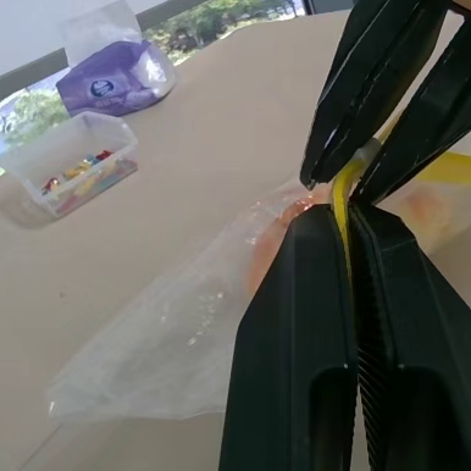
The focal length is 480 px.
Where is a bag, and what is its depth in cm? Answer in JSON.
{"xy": [118, 75], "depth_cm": 50.9}
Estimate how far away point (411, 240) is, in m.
0.076
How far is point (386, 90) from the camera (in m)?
0.110
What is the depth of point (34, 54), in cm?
71.8
